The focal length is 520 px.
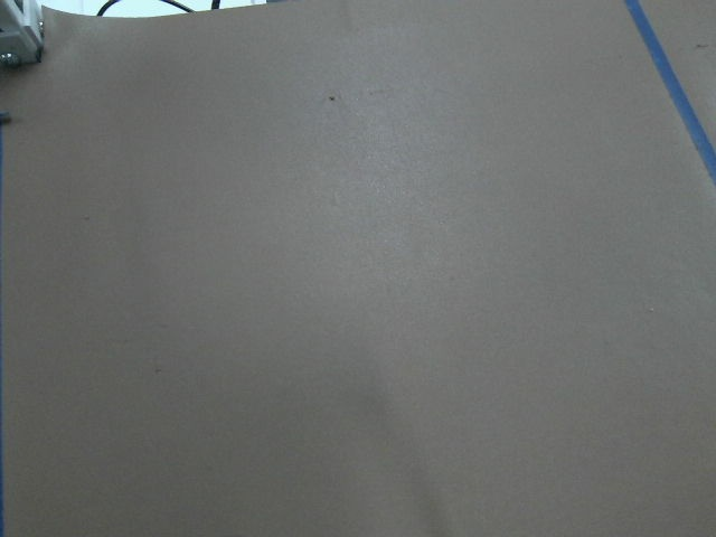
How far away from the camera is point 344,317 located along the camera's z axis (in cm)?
26.0

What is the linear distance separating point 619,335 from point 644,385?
27mm

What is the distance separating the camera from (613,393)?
25.6 cm

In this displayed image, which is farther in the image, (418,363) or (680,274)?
(680,274)

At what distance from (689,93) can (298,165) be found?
252 mm

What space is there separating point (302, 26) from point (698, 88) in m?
0.254

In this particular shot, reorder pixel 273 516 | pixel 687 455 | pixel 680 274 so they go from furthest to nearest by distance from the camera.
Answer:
1. pixel 680 274
2. pixel 687 455
3. pixel 273 516

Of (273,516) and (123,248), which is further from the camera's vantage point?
(123,248)

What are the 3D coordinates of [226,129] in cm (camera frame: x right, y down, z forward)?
(-7.5, -7.8, 29.3)

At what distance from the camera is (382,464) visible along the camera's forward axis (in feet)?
0.774

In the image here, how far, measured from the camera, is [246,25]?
1.050 ft

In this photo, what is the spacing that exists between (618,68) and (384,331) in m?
0.231

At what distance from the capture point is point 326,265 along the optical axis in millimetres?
269

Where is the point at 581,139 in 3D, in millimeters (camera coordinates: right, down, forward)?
(132, -76, 308)

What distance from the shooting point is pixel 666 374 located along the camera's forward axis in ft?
0.859

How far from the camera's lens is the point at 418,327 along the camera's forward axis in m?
0.261

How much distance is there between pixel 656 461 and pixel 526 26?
267 millimetres

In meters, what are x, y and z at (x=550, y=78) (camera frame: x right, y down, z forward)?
(0.119, -0.117, 0.322)

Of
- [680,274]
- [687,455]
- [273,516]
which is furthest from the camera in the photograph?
[680,274]

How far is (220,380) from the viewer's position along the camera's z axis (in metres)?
0.244

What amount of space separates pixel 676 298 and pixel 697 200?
2.56 inches

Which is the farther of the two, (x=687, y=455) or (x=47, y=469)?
(x=687, y=455)

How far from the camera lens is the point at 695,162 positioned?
12.14 inches
